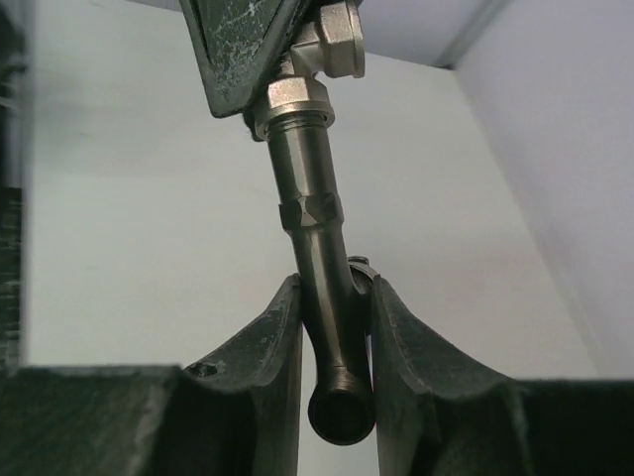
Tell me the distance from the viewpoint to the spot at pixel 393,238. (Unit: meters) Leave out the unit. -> 0.57
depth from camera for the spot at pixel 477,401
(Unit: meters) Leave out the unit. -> 0.04
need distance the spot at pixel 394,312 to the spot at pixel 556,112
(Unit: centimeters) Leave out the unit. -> 74
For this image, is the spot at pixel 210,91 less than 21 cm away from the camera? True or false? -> True.
